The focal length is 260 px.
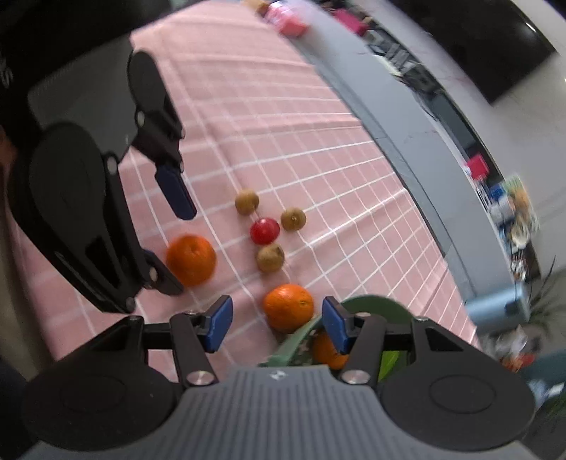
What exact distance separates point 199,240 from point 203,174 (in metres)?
0.10

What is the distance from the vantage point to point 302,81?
0.46 m

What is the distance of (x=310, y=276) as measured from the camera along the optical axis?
28.3cm

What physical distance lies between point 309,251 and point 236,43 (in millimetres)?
438

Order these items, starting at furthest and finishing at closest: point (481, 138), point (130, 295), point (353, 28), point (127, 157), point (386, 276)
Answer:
1. point (353, 28)
2. point (481, 138)
3. point (386, 276)
4. point (127, 157)
5. point (130, 295)

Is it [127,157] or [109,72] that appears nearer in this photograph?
[109,72]

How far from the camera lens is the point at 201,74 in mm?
332

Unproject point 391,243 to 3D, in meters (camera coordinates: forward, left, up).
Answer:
(0.383, -0.172, -0.007)

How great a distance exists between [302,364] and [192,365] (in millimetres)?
199

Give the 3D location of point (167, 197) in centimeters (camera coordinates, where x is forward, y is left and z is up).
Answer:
(17.7, 8.0, 3.0)

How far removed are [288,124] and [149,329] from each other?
0.35m

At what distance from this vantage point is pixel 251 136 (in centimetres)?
32.5

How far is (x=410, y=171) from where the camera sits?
1467mm

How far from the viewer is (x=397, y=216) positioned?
0.42m

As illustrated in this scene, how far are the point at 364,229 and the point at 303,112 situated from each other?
0.721 ft

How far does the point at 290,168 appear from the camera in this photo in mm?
337

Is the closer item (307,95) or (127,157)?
(127,157)

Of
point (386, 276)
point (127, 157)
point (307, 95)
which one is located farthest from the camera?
point (307, 95)

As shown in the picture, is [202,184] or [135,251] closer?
[135,251]

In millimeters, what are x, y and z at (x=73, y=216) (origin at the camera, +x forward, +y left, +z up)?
(76, 76, 8)

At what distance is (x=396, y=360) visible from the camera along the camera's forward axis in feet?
0.79

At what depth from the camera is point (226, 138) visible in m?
0.30

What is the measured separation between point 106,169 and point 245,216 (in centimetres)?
18.0
